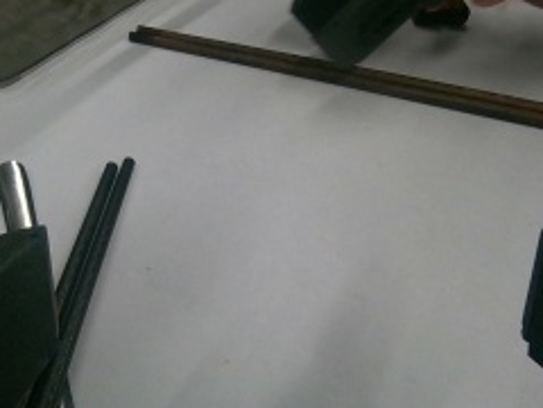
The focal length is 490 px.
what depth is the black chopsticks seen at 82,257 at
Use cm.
Depth: 15.3 cm.
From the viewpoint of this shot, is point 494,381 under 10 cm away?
no
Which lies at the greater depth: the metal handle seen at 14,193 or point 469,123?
Probably point 469,123.
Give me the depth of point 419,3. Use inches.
Close to 7.9 in.
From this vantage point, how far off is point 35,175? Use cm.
The depth is 17.3 cm.
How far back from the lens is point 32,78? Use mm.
Close to 204 mm.
